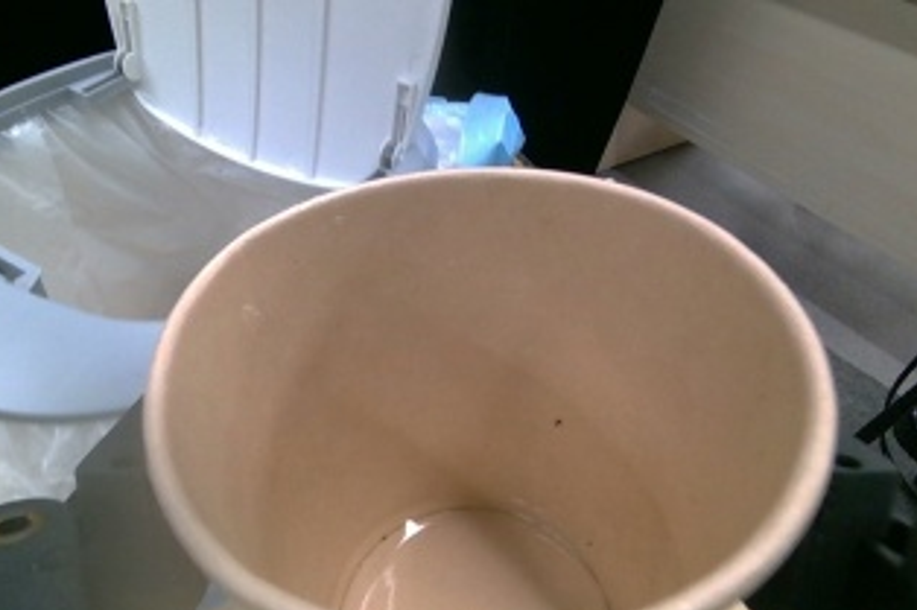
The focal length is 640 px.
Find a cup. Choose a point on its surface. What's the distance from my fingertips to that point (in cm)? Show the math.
Where the fingertips would meet: pixel (443, 386), depth ≈ 11.2 cm
Cup: pixel (492, 404), depth ≈ 12.8 cm
Ahead = object depth - fingertip depth = 12.8 - 11.2 = 1.6 cm
Right of the fingertips ≈ 1.1 cm
Down from the fingertips ≈ 0.4 cm
Total distance = sqrt(ahead^2 + right^2 + down^2) = sqrt(1.6^2 + 1.1^2 + 0.4^2) = 2.0 cm
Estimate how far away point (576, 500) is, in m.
0.127
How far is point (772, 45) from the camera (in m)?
1.298
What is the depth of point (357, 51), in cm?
23.3
